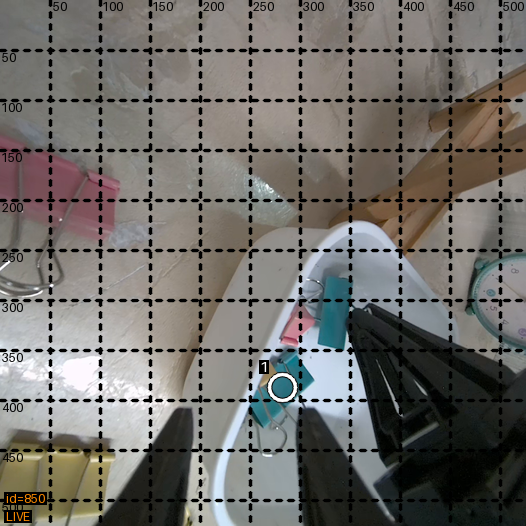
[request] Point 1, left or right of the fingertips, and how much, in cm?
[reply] My estimate is 2.5 cm right.
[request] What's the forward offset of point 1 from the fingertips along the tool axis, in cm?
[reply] Something like 8.6 cm.
